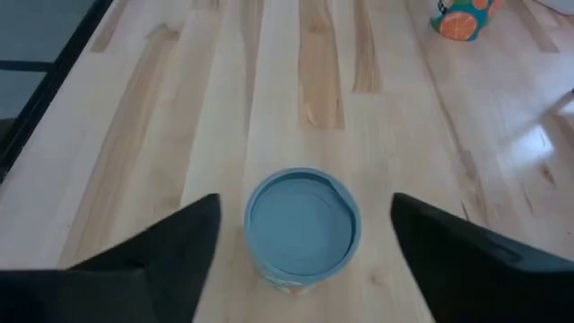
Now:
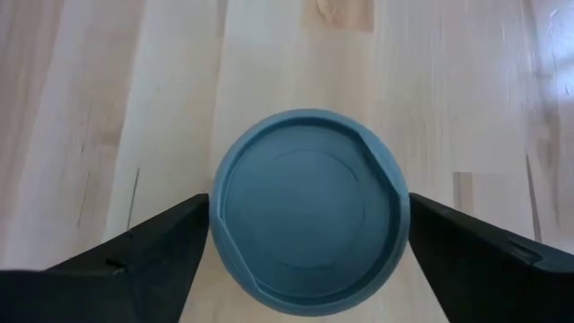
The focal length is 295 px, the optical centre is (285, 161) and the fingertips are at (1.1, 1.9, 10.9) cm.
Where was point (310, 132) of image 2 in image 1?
[303, 182]
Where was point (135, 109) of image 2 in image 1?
[191, 182]
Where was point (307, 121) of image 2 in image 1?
[300, 175]
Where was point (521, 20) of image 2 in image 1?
[443, 122]
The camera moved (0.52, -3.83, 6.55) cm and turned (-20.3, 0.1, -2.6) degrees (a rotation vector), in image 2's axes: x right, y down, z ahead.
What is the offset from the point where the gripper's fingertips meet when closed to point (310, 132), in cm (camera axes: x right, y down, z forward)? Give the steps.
Match in image 1: (303, 182)
Lens distortion: small
Without the rotation = (303, 182) rotated by (20.3, -0.1, 2.6) degrees = (305, 76)
Parallax in y = 76 − 132 = -56 px
Pixels from centre = 76 − 161 = -85 px
Depth = (focal length × move down − pixels from centre × move ahead) / parallax = (295 × (-3.83) − (-85) × 6.55) / (-56) = (-1129.85 − (-556.75)) / (-56) = -573.1 / (-56) = 10.2 cm
Right of the camera = (x − centre x) × depth / focal length = (310 − 285) × 10.2 / 295 = 0.9 cm
Down from the camera = (y − centre y) × depth / focal length = (132 − 161) × 10.2 / 295 = -1.0 cm
Offset = (right, down, depth) − fingertips = (0.9, -1.0, 10.2) − (1.1, 1.9, 10.9) = (-0.2, -2.9, -0.7) cm
Would the fingertips close on that exact spot? no
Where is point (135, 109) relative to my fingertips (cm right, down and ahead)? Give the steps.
Match in image 1: (191, 182)
Lens distortion: small
Without the rotation = (191, 182) rotated by (20.3, -0.1, 2.6) degrees = (188, 71)
Parallax in x = 188 − 135 = 53 px
Pixels from centre = 188 − 285 = -97 px
Depth = (focal length × move right − pixels from centre × move ahead) / parallax = (295 × 0.52 − (-97) × 6.55) / 53 = (153.4 − (-635.35)) / 53 = 788.75 / 53 = 14.9 cm
Right of the camera = (x − centre x) × depth / focal length = (135 − 285) × 14.9 / 295 = -7.6 cm
Down from the camera = (y − centre y) × depth / focal length = (109 − 161) × 14.9 / 295 = -2.6 cm
Offset = (right, down, depth) − fingertips = (-7.6, -2.6, 14.9) − (1.1, 1.9, 10.9) = (-8.7, -4.5, 4.0) cm
Would the fingertips close on that exact spot? no
